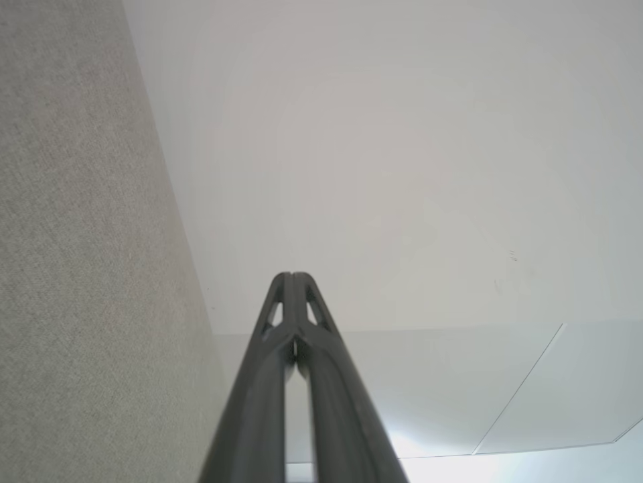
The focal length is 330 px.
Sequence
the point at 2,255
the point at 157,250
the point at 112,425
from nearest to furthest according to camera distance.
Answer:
1. the point at 2,255
2. the point at 112,425
3. the point at 157,250

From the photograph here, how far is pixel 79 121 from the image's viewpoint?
0.653 ft

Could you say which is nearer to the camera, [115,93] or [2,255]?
[2,255]

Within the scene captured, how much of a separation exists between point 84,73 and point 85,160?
0.062 meters

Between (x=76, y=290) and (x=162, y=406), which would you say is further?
(x=162, y=406)

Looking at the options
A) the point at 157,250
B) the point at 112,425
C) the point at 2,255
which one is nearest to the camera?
the point at 2,255

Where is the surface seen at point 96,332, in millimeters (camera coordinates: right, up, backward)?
(-151, -61, -208)

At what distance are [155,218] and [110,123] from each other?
0.318 ft

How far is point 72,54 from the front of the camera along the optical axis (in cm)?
19.4

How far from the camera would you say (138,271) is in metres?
0.266

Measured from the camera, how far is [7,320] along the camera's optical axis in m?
0.144

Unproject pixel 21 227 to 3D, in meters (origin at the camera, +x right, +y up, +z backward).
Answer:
(-0.153, 0.007, -0.152)

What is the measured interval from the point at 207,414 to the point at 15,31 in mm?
457

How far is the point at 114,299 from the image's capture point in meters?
0.228

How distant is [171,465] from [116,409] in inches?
5.15

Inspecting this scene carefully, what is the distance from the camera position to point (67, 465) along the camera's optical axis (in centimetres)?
18.1

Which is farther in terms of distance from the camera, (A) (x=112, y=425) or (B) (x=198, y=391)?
(B) (x=198, y=391)

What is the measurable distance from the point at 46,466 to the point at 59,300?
0.091 m

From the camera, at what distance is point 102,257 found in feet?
0.709

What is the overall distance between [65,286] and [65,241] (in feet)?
0.088

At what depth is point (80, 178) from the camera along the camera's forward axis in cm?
19.7

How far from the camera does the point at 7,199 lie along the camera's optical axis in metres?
0.144

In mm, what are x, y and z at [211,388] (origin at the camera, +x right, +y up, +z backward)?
(-159, -213, -469)
